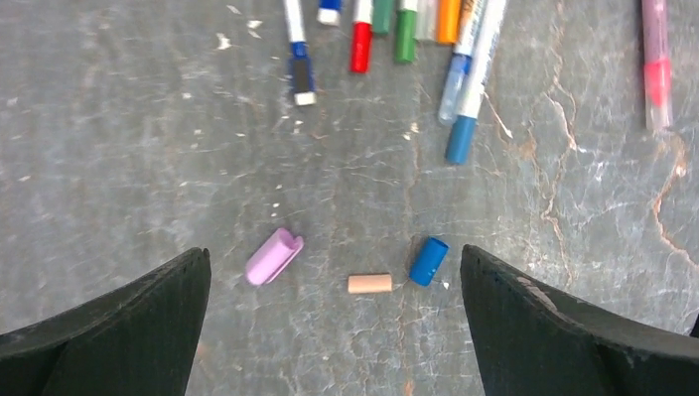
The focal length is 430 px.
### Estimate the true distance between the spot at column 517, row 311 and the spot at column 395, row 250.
Looks like 200 millimetres.

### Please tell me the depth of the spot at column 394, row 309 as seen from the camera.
It's about 308 millimetres away.

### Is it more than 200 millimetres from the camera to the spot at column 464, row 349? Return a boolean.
true

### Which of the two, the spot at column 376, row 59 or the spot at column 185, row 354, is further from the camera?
The spot at column 376, row 59, I'd say.

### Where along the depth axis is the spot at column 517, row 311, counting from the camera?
Roughly 101 millimetres from the viewpoint.

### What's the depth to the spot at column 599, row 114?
269 millimetres, roughly.

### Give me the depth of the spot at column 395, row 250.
Somewhere near 301 millimetres.

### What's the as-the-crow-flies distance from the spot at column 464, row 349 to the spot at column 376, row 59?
About 211 millimetres, straight-line.

